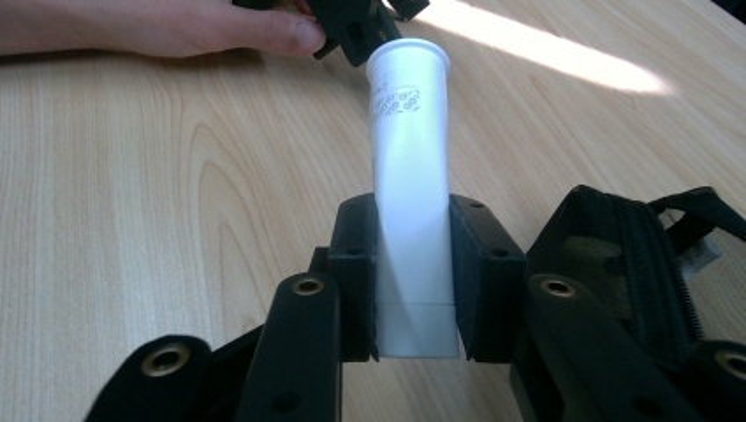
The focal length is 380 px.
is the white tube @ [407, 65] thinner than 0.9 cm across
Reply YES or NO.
NO.
